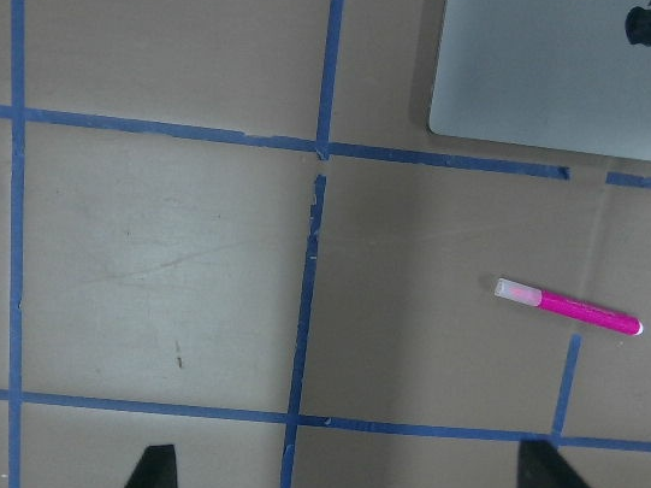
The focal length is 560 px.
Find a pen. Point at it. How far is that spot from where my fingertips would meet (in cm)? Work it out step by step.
Where the fingertips would meet: at (343, 454), depth ≈ 16.0 cm
Pen: at (568, 307), depth ≈ 47.6 cm
Ahead = object depth - fingertip depth = 47.6 - 16.0 = 31.6 cm
Right of the fingertips ≈ 21.6 cm
Down from the fingertips ≈ -1.2 cm
Straight-line distance = sqrt(ahead^2 + right^2 + down^2) = sqrt(31.6^2 + 21.6^2 + (-1.2)^2) = 38.3 cm
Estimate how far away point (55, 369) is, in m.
0.48
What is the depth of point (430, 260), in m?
0.47
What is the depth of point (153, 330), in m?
0.48
